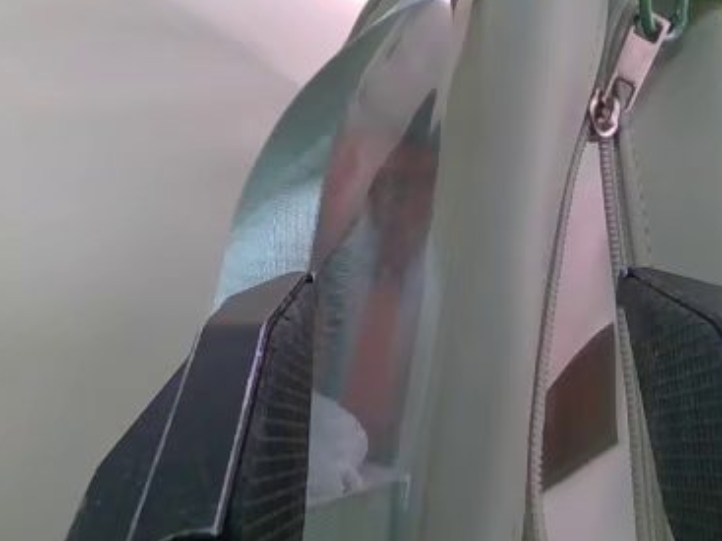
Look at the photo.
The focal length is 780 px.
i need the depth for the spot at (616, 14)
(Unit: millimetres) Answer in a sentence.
From where the picture was taken, the spot at (616, 14) is about 157 millimetres away.
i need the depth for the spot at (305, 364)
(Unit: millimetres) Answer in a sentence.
From where the picture was taken, the spot at (305, 364) is about 87 millimetres away.
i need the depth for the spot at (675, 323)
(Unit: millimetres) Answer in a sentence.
From where the picture was taken, the spot at (675, 323) is about 83 millimetres away.
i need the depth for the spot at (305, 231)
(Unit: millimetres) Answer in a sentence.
From where the picture was taken, the spot at (305, 231) is about 129 millimetres away.
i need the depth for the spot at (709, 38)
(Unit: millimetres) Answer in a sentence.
From where the picture was taken, the spot at (709, 38) is about 166 millimetres away.
